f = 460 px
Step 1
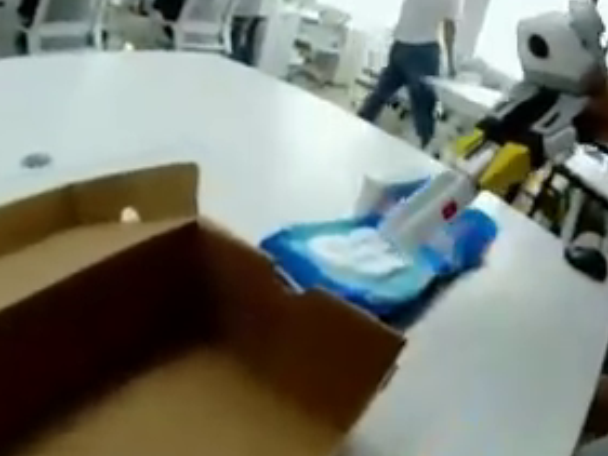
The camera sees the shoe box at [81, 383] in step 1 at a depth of 24 cm.
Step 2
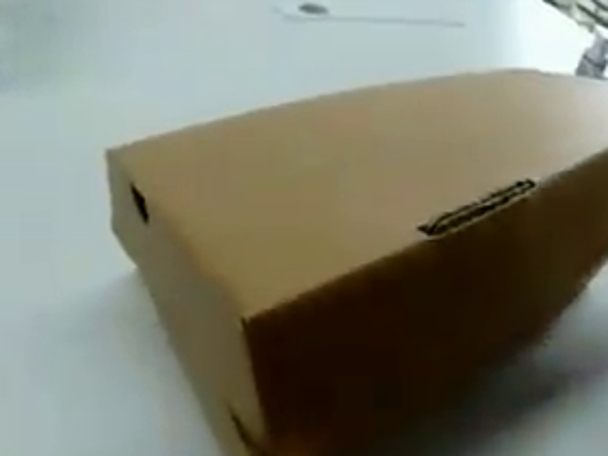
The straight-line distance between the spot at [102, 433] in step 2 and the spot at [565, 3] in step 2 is 491 cm.
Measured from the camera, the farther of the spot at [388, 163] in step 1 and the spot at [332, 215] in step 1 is the spot at [388, 163] in step 1.
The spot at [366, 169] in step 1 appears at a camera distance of 72 cm.
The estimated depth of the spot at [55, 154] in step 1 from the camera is 50 cm.
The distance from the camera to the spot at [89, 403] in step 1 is 24 cm.
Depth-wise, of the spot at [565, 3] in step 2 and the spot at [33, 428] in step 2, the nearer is the spot at [33, 428] in step 2.
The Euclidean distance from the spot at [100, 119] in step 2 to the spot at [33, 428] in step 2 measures 26 cm.
